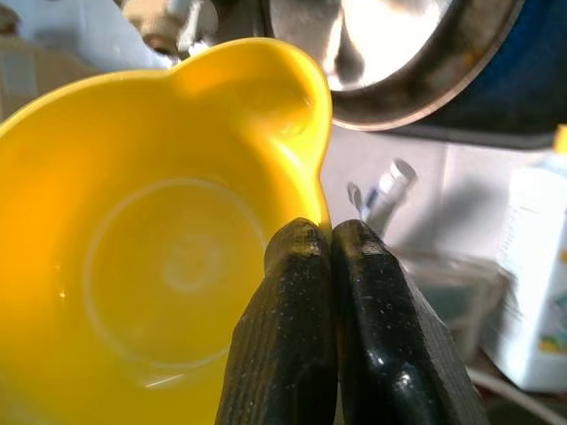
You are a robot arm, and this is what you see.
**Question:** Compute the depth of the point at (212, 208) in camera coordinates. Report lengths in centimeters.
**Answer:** 15 centimeters

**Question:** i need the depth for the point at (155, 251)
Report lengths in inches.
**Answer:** 6 inches

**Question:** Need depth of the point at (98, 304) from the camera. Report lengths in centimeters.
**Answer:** 14 centimeters

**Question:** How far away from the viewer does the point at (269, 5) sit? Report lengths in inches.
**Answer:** 16 inches

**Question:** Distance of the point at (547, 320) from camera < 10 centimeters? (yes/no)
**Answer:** no

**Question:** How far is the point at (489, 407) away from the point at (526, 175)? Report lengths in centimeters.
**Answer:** 21 centimeters

